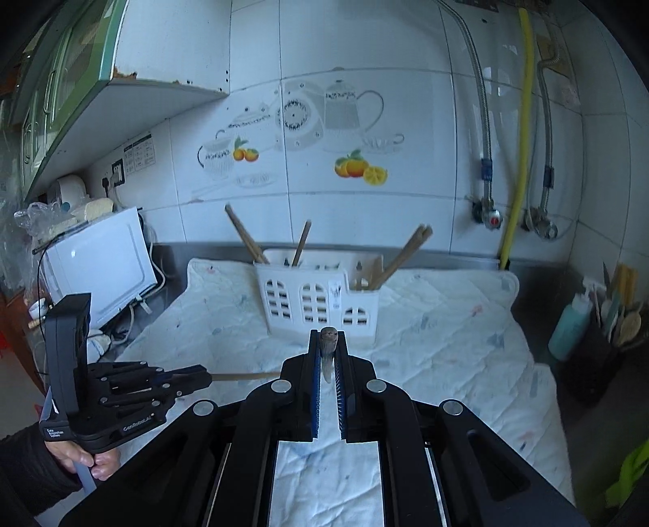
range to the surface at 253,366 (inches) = 14
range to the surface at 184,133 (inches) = 19
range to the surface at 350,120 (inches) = 16
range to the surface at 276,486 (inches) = 8
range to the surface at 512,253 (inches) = 16
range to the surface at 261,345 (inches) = 16
